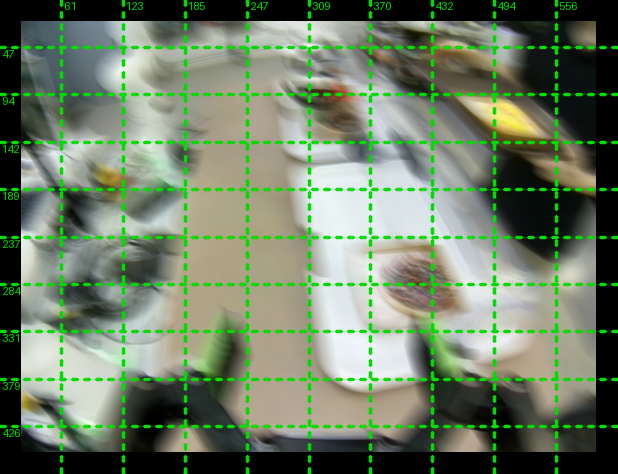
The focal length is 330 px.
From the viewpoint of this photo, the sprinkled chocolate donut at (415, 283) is 452 mm away.
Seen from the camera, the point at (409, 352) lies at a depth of 414 mm.
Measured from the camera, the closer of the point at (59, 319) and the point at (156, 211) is the point at (59, 319).
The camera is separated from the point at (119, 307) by 636 mm.
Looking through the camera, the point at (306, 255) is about 544 mm away.
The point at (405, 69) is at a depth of 2678 mm.
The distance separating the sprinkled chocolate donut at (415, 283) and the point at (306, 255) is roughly 187 mm.
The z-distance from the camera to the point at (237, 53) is 3299 mm.
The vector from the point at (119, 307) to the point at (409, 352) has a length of 602 mm.
